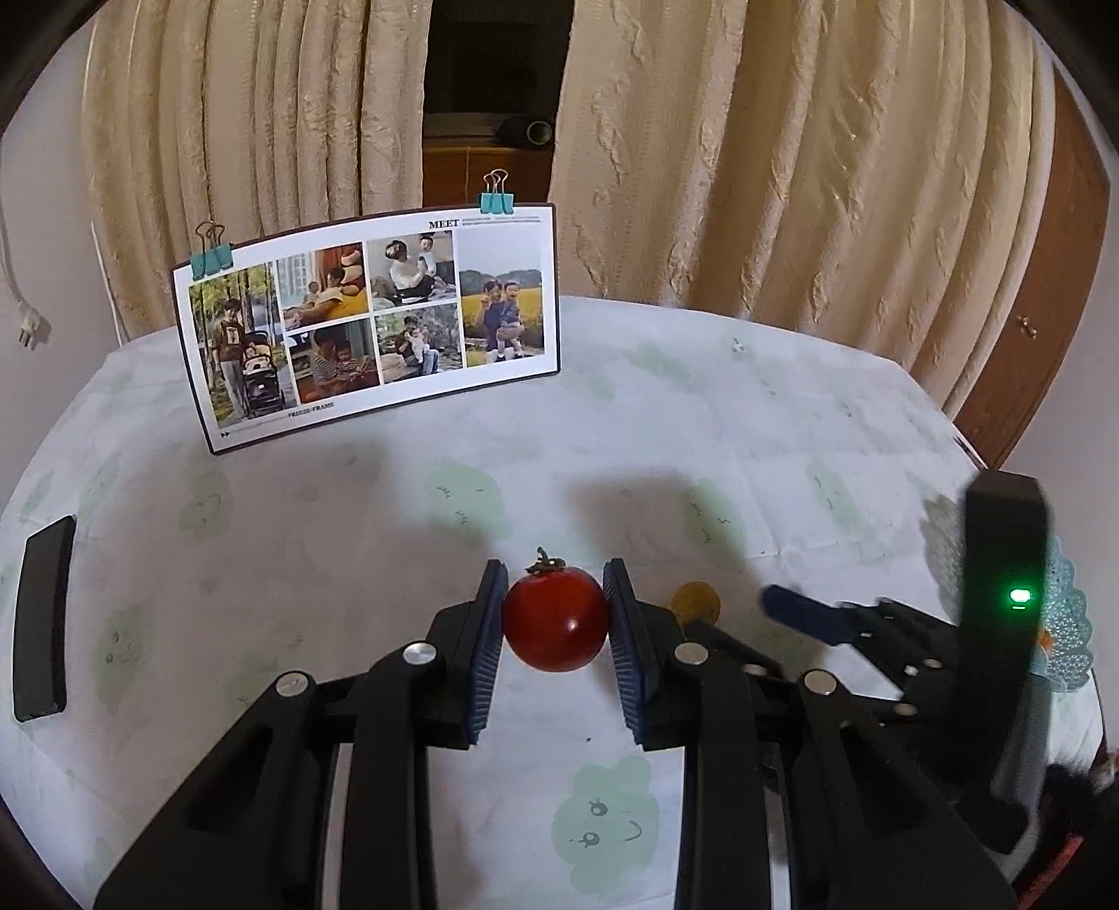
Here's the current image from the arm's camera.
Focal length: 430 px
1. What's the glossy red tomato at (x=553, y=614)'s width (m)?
approximately 0.028 meters
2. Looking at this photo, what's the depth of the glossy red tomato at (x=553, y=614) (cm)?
approximately 10.2 centimeters
